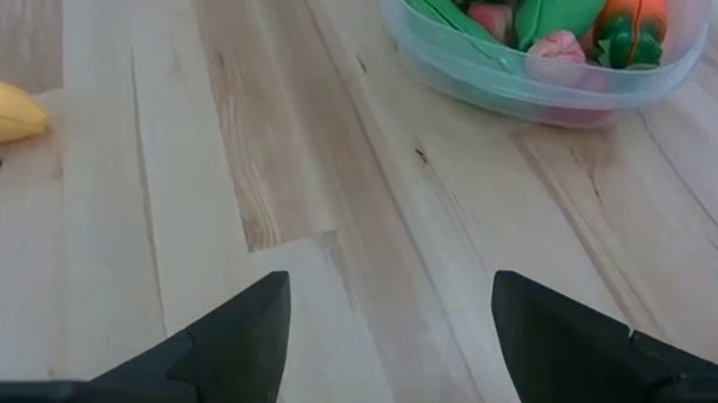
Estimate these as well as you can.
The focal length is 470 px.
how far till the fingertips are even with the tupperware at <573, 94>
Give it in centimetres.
13.8

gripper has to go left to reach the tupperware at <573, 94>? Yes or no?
No

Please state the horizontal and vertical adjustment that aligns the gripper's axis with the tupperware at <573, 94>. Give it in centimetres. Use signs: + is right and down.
[10.0, -2.9]

